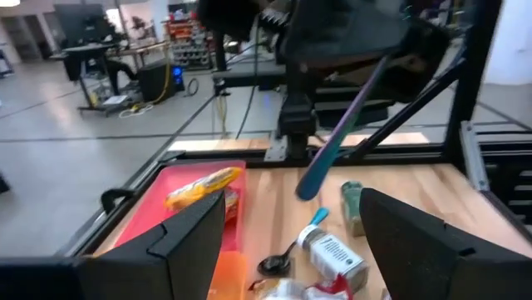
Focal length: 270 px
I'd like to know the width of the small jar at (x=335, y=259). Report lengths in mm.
approx. 54 millimetres
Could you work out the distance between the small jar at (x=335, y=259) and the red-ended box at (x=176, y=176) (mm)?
approx. 397 millimetres
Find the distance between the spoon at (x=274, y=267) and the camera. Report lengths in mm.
approx. 403 millimetres
